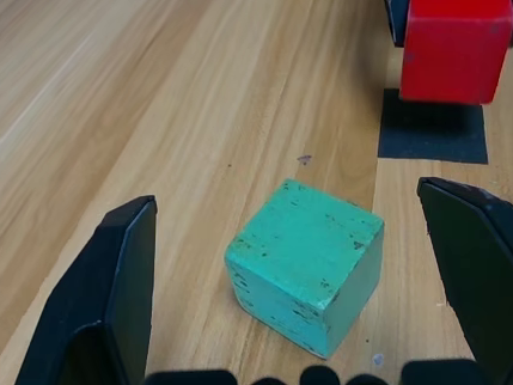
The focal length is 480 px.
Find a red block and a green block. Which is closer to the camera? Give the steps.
Red block: pixel (460, 23), depth ≈ 19.9 cm
Green block: pixel (304, 262), depth ≈ 16.0 cm
Comparison: 16.0 < 19.9
Answer: green block
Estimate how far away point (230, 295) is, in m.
0.199
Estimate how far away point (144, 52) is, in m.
0.338
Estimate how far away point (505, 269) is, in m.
0.087
